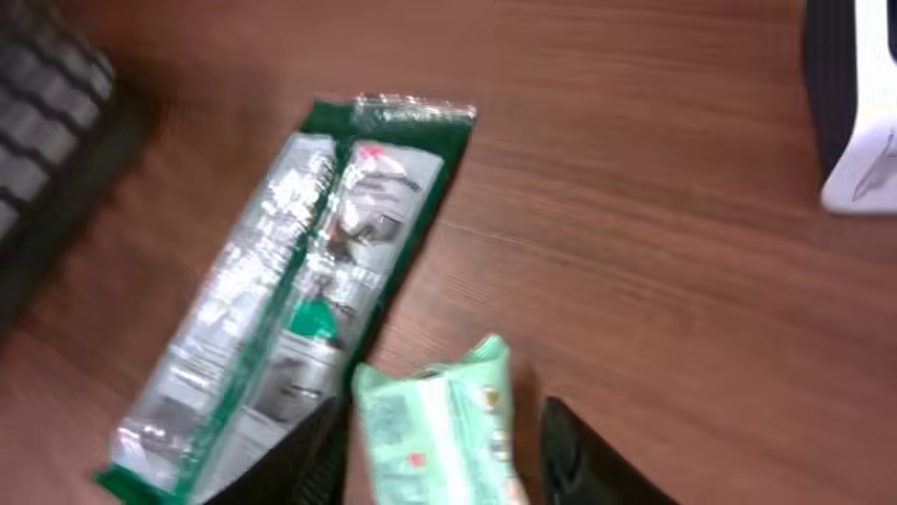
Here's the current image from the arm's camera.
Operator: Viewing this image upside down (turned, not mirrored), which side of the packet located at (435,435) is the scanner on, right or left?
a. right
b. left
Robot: b. left
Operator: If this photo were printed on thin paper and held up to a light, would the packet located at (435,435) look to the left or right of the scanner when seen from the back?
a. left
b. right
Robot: b. right
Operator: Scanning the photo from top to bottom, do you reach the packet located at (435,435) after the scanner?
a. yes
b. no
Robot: a. yes
